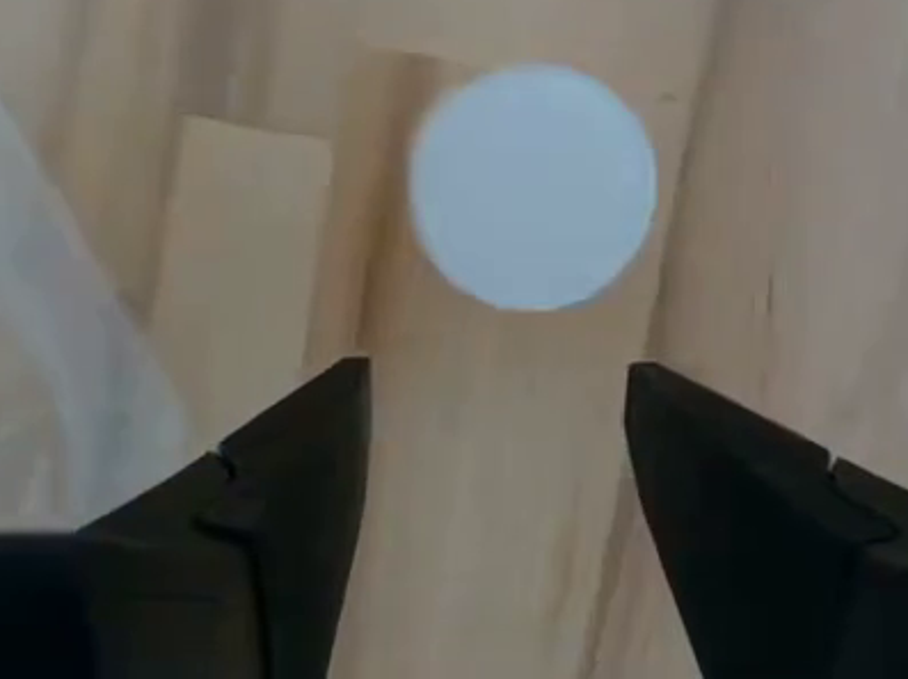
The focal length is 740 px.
Prompt: Estimate depth: the white cap. Answer in cm. Just the number.
Response: 13.6

Prompt: How broad is the white cap, in cm? Just the number.
Response: 4.6

